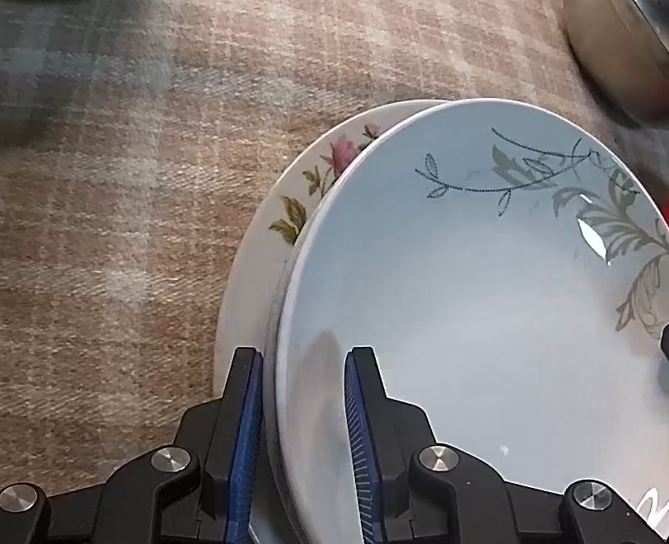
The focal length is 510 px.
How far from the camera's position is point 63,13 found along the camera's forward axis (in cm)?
15.5

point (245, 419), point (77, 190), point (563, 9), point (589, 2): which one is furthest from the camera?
point (563, 9)

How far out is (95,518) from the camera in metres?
0.064

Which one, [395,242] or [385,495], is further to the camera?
[395,242]

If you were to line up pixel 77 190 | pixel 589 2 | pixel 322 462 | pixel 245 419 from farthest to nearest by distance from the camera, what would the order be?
pixel 589 2 > pixel 77 190 > pixel 322 462 > pixel 245 419

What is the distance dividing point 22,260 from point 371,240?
0.356ft

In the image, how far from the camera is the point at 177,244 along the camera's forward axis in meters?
0.159

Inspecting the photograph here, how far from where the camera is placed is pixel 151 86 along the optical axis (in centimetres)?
16.5

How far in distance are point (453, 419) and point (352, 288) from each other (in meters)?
0.059

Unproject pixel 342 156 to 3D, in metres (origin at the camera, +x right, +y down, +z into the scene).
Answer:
(0.003, -0.037, 0.159)

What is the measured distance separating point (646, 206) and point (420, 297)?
0.352 feet

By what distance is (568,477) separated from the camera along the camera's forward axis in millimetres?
170

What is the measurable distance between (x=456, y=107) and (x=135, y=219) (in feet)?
0.355

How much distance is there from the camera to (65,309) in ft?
0.457

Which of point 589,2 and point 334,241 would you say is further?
point 589,2

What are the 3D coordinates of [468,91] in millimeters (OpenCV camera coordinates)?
(66, -87, 230)

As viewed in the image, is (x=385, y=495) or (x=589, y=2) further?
(x=589, y=2)

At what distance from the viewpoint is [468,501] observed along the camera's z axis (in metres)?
0.071

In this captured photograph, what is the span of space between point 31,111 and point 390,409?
14.9 cm

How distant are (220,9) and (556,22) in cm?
23.6

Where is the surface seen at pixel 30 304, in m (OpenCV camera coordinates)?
(-0.092, 0.012, 0.135)

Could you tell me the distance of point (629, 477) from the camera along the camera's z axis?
0.167 m

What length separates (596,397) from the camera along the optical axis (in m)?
0.181
